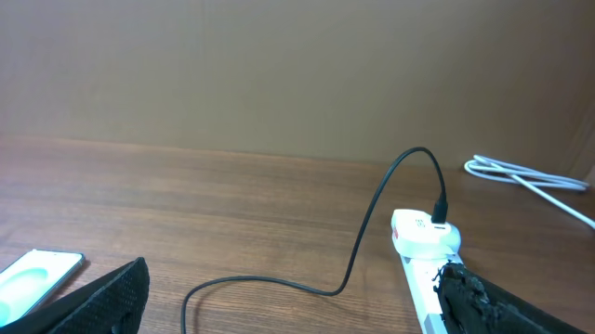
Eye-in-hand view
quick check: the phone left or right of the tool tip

Left.

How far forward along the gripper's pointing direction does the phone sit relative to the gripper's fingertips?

157 millimetres.

